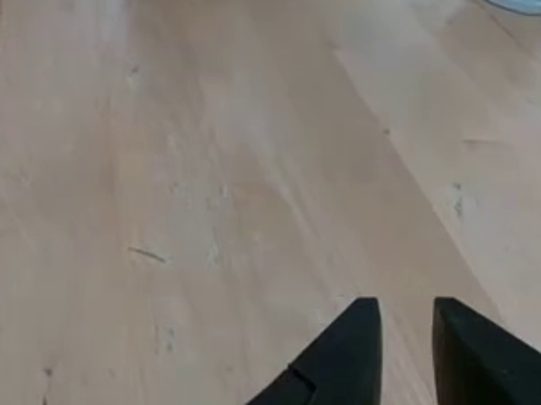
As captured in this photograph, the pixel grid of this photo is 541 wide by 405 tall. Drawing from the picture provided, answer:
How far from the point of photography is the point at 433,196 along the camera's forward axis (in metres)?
0.279

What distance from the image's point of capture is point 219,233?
0.234 m

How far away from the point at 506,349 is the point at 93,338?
0.476ft

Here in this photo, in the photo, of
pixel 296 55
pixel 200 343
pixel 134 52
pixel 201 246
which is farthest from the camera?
pixel 296 55

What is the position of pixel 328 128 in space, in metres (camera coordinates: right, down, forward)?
(0.032, -0.039, 0.307)

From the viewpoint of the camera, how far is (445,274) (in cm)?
23.9

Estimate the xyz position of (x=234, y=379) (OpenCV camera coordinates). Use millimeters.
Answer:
(-11, 57, 186)

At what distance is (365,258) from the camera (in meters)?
0.238

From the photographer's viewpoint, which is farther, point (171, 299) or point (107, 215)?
point (107, 215)

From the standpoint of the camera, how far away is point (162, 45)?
339mm

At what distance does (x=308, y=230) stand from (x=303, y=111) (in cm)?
9.2

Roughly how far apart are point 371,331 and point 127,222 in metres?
0.160

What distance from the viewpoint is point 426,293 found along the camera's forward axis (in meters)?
0.228

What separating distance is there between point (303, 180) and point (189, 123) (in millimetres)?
63

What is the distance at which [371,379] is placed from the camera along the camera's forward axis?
72 mm

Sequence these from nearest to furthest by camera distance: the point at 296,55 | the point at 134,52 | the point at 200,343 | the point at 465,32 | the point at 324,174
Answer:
1. the point at 200,343
2. the point at 324,174
3. the point at 134,52
4. the point at 296,55
5. the point at 465,32

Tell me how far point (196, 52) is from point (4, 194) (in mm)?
149

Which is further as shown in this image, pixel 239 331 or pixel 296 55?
pixel 296 55

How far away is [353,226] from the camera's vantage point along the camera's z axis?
25.1 cm

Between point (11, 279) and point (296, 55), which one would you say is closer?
point (11, 279)

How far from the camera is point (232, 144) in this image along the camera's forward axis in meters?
0.280

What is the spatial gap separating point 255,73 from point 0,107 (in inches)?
5.14

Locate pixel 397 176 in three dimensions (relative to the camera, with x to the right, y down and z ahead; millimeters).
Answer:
(64, -13, 285)
